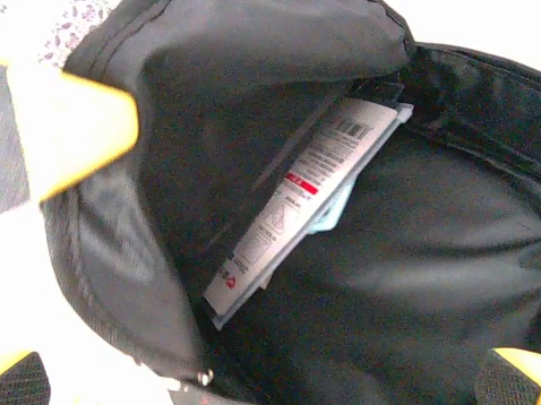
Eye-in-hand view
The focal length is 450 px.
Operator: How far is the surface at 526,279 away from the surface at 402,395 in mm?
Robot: About 116 mm, straight-line.
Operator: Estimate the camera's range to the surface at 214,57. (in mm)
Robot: It's about 174 mm away.
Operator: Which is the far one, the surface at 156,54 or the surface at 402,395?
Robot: The surface at 402,395 is the more distant one.
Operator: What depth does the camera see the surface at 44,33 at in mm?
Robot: 684 mm, roughly.
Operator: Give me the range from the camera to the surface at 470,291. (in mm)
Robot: The camera is 313 mm from the surface at 470,291.
